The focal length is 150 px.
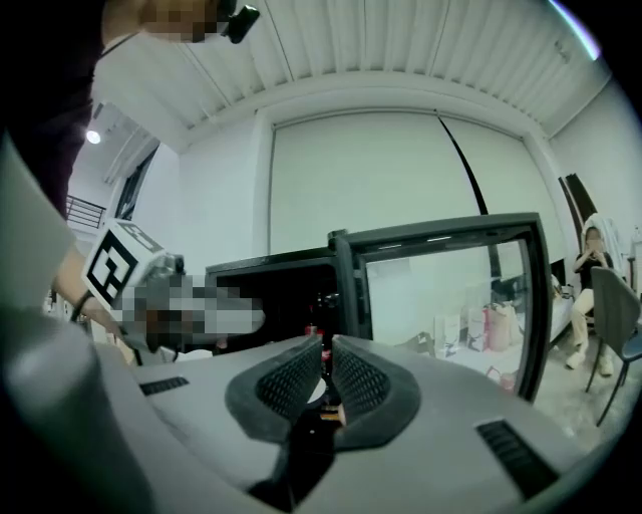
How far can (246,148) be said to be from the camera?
3.490 feet

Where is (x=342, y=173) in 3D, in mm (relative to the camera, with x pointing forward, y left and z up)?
(1084, -138, 668)

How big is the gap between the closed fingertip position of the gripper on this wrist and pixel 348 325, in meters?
0.13

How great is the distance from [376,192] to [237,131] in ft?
4.99

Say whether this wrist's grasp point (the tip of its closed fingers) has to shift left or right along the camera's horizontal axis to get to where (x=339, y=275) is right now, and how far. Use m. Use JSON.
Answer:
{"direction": "right", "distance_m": 0.030}

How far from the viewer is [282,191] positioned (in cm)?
112.2

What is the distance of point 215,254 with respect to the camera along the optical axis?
0.92 metres

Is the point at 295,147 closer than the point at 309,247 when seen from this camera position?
No

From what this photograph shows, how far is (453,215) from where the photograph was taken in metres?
0.95

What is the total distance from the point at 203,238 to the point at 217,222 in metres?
0.17

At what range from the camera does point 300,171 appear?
1132 millimetres

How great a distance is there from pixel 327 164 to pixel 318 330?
3.902ft

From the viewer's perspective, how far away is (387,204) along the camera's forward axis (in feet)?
3.33

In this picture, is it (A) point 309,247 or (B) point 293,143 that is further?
(B) point 293,143

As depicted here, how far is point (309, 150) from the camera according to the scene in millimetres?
1158

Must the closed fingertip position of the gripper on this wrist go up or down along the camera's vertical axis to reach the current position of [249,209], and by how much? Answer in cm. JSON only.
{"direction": "up", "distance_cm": 38.3}

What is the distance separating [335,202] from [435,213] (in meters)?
0.77

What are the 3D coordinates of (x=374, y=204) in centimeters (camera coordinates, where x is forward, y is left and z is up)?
(102.3, -35.7, 39.2)

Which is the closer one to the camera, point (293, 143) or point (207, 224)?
point (207, 224)

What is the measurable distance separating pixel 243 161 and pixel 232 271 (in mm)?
1177

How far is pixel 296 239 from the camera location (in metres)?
1.04

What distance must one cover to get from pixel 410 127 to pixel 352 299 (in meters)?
1.77

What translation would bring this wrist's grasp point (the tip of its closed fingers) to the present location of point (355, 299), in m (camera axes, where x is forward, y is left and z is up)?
(0.122, -0.055, -0.010)

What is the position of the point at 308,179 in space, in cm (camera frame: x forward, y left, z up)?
(111.1, 12.9, 62.9)

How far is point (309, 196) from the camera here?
108.4cm
